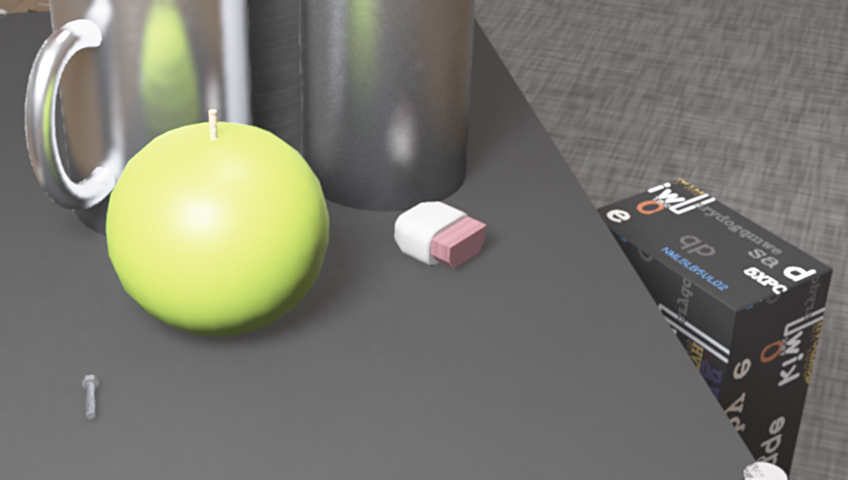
**Question:** Of the two, the plug at (x=439, y=234) and the bolt at (x=90, y=394), which is closest to the camera?
**Answer:** bolt

**Question:** What distance is the mug at (x=130, y=87) from the camera at in centimeters? Leave out the unit.
**Answer:** 53.0

**Question:** Estimate the camera's range to pixel (x=272, y=242). I need it in centimeters. Leave out the unit.
**Answer:** 47.7

**Question:** Roughly how much farther back than pixel (x=71, y=374) is pixel (x=366, y=232) in centimeters? Leave out the unit.
**Answer:** 8.5

**Question:** Which of pixel (x=824, y=335) and pixel (x=173, y=21) is at the front, depth-wise?
**Answer:** pixel (x=173, y=21)

**Question:** How far apart, point to point, are the plug at (x=439, y=234) and the bolt at (x=90, y=394) in centimeters? Leave out the unit.
**Answer:** 14.8

**Question:** Pixel (x=809, y=408) is how far from the camera in centimeters? Leave out the unit.
**Answer:** 82.9

**Question:** Let me know the depth of pixel (x=217, y=351). I need it in centimeters. Leave out the unit.
**Answer:** 50.6

